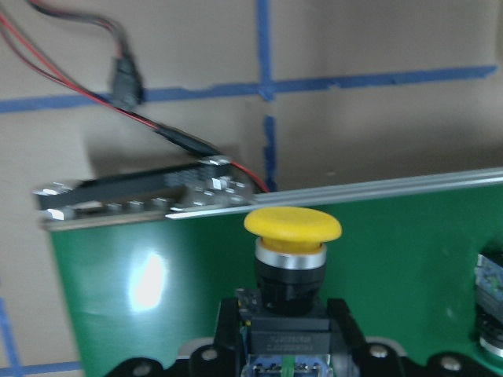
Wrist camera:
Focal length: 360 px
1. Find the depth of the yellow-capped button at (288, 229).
14.3 cm, roughly.
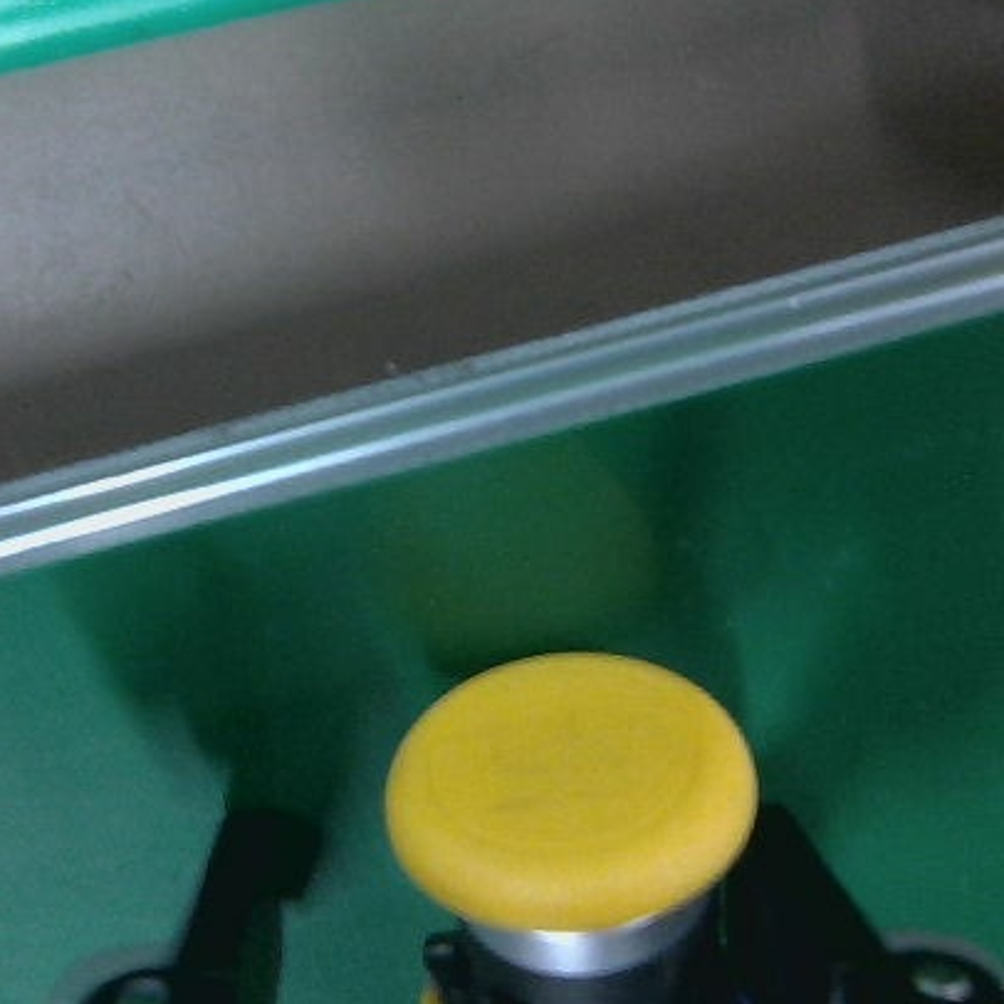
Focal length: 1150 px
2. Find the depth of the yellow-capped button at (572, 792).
12.5 cm, roughly.
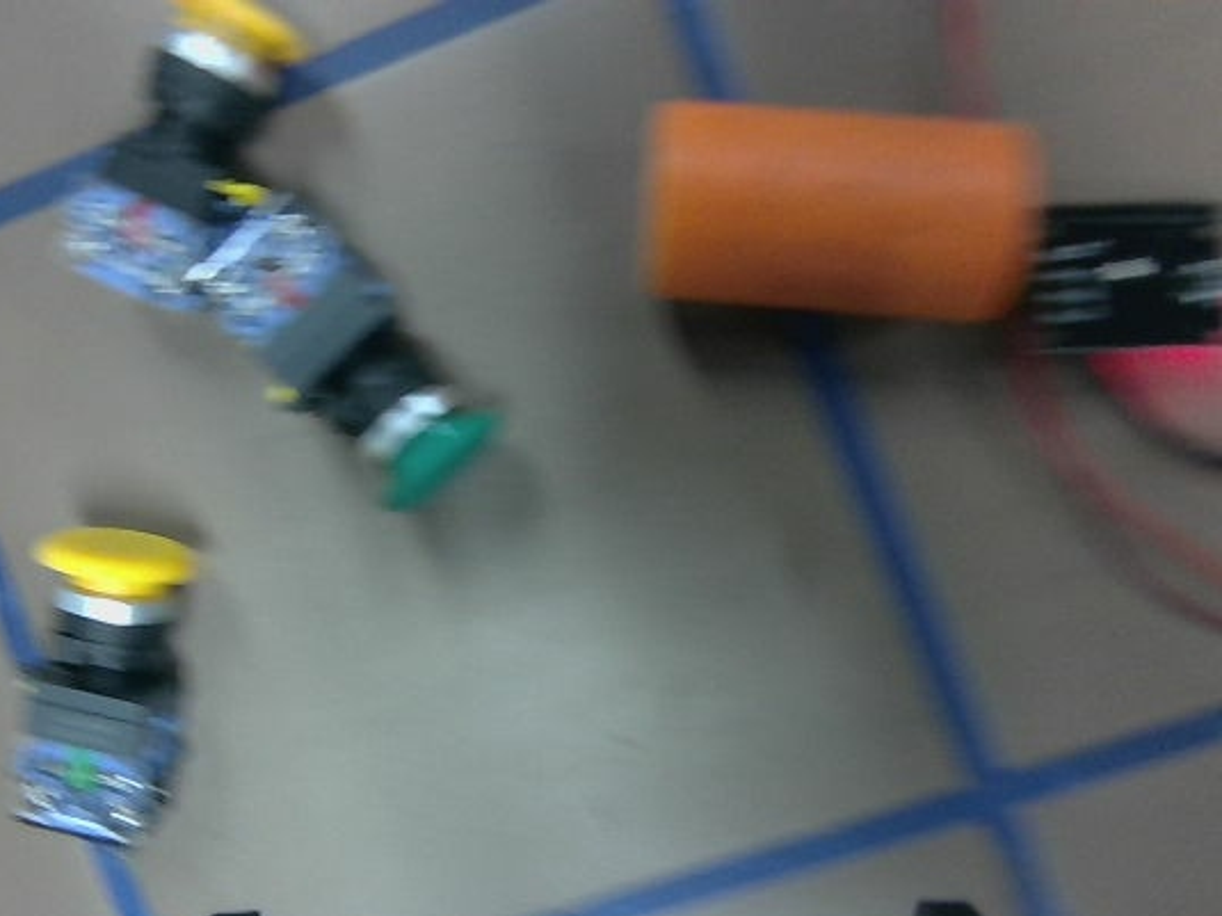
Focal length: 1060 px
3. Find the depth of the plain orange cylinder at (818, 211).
23.7 cm, roughly.
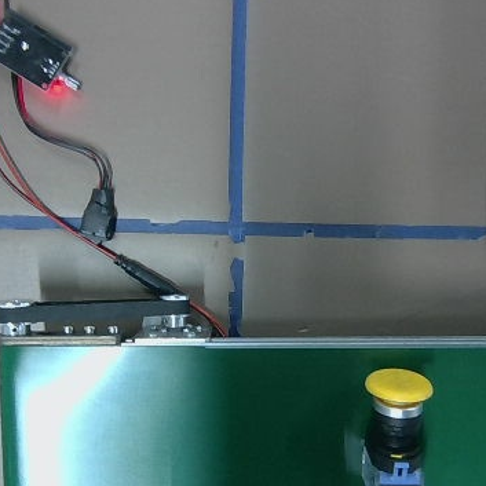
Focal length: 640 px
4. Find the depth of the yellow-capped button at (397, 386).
39.4 cm, roughly.
